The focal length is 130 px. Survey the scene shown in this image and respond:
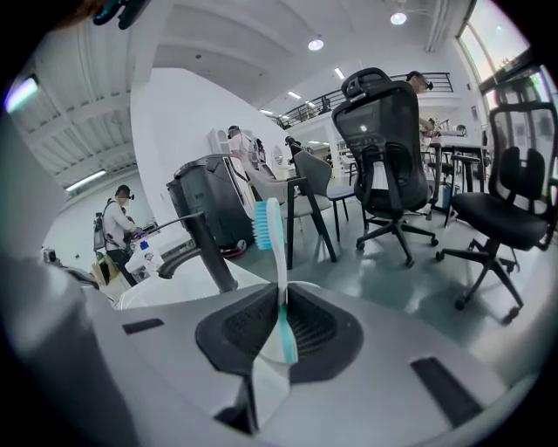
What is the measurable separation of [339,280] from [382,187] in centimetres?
61.0

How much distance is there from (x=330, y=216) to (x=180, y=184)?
6.347 feet

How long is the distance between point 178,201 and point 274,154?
2.986 meters

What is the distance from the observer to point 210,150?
222.8 centimetres

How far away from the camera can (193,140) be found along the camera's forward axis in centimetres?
193.5

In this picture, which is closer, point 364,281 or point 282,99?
point 364,281

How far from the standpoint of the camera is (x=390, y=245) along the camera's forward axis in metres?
0.868

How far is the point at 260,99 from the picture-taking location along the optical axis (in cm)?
476.6

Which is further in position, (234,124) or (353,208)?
(234,124)

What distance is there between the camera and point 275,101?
5039 millimetres

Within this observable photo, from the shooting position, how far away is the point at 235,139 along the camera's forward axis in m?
1.749

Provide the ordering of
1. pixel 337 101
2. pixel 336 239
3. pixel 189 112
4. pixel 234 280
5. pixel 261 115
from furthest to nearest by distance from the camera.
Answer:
pixel 337 101 > pixel 261 115 > pixel 189 112 > pixel 336 239 > pixel 234 280

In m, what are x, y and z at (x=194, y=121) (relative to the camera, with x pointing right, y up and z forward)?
(-1.690, 1.871, 1.903)

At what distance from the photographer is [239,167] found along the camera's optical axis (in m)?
1.434

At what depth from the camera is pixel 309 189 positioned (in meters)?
0.732

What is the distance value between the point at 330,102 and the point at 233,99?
4.149 metres

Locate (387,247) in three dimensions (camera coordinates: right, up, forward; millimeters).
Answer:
(822, -223, 859)
